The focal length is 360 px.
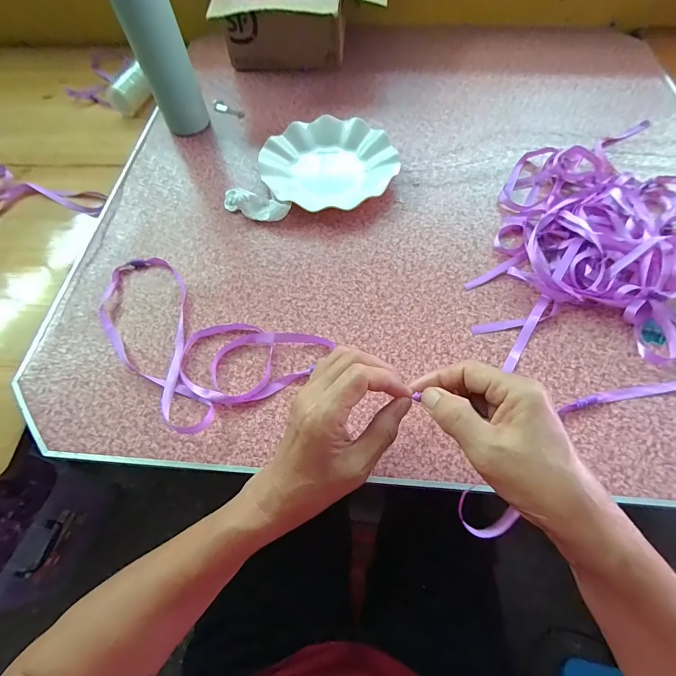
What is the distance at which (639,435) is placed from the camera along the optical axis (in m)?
0.34

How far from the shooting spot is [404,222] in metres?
0.47

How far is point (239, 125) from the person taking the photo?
1.862 ft

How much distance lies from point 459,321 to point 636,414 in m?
0.18

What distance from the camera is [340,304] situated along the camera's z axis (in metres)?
0.41

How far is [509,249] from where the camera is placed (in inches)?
17.19

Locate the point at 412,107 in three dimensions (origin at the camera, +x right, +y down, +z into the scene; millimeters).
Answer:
(118, -366, 576)

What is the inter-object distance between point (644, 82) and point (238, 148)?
2.182ft

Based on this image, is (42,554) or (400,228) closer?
(400,228)

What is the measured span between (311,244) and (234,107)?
316 millimetres

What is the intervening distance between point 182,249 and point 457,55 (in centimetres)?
60.3

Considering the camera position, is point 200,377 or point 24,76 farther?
point 24,76

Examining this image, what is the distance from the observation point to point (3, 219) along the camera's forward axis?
530mm

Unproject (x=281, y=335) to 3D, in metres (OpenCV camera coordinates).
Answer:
(-0.060, -0.003, 0.387)

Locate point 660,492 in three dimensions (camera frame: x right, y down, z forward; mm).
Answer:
(277, 132, 311)

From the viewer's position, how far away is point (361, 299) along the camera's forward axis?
16.39 inches

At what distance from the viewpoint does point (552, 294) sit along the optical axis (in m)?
0.40

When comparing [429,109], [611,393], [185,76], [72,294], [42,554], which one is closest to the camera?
[611,393]

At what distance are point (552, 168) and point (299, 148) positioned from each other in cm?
34.6

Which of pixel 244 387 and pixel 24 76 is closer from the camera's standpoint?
pixel 244 387

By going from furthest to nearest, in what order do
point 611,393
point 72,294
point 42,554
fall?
point 42,554 > point 72,294 > point 611,393

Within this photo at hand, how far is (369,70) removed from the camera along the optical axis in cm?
62.8

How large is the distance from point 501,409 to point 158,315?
14.34 inches
